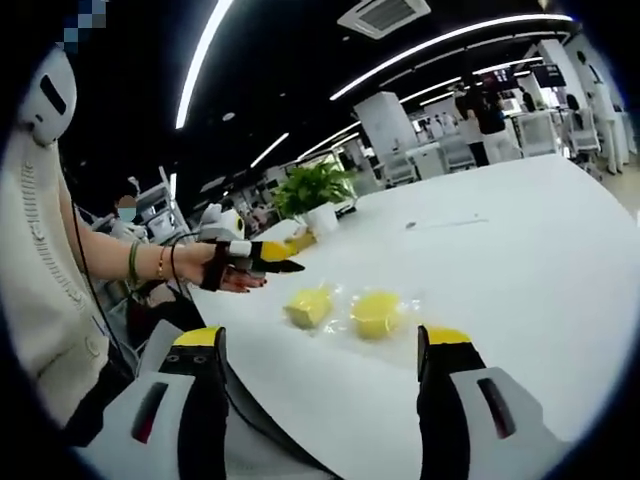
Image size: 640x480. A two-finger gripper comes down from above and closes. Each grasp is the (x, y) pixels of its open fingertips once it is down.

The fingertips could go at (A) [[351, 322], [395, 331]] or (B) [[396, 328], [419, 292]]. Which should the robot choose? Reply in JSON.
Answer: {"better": "A", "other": "finger_hits_object"}

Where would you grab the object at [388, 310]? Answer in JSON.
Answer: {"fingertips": [[355, 329], [405, 306]]}

